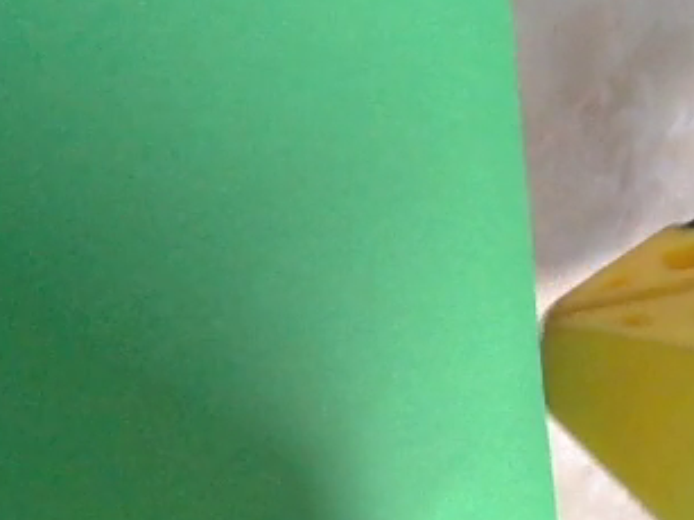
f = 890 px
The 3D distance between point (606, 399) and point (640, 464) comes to one centimetre.
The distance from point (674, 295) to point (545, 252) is six centimetres.
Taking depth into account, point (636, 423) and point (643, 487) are one centimetre apart.
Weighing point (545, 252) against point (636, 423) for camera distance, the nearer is point (636, 423).
